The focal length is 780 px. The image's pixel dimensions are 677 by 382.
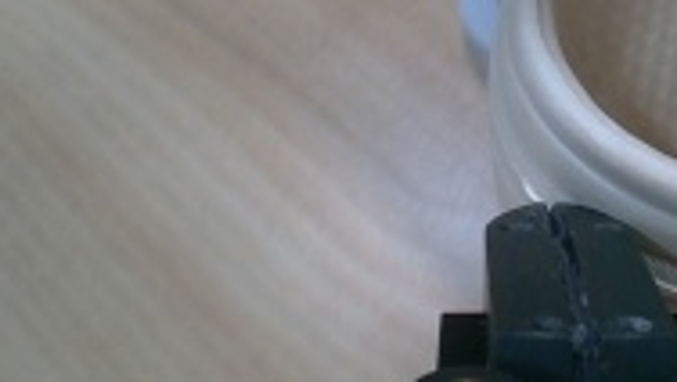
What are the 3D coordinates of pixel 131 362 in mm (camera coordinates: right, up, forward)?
(-42, -36, 170)

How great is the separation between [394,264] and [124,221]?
0.066 meters

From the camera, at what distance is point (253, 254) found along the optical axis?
0.572 ft

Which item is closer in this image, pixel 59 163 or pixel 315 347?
pixel 315 347

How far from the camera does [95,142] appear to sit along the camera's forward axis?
20.5cm

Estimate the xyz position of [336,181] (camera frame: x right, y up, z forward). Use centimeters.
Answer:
(0.0, 0.2, 17.7)

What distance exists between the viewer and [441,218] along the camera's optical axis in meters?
0.165

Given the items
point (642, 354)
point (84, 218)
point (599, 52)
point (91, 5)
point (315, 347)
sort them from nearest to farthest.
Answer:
point (642, 354), point (599, 52), point (315, 347), point (84, 218), point (91, 5)

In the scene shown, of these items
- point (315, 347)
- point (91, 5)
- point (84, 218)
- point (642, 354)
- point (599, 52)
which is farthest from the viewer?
point (91, 5)

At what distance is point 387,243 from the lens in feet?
0.543

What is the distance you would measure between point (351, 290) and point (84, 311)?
59mm

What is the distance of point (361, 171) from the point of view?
0.177m

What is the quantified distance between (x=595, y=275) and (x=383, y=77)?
0.371ft

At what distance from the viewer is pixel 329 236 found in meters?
0.171

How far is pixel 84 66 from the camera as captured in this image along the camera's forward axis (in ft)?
0.723

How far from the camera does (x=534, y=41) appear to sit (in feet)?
0.335

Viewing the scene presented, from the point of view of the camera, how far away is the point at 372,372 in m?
0.151

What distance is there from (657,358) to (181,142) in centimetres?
14.4

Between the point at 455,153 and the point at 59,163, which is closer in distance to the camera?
the point at 455,153

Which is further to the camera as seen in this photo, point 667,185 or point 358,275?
point 358,275

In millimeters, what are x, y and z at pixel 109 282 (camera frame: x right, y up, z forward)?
(-49, -20, 182)

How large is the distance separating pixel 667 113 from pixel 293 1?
0.130 meters

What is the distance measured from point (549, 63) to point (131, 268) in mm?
115
